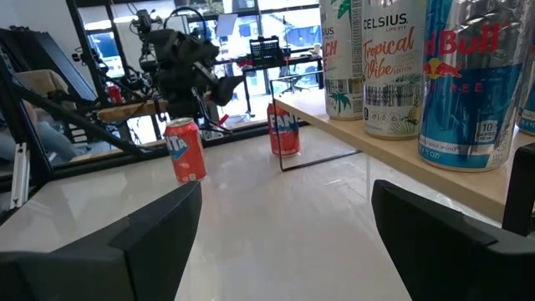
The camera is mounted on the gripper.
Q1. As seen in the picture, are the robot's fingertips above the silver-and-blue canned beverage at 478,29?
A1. no

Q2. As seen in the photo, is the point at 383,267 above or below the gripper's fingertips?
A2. below

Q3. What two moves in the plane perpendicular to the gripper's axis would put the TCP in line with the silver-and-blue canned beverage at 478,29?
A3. right by 10.2 centimetres, up by 6.5 centimetres

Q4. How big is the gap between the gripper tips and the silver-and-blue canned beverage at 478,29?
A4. 13.6 centimetres

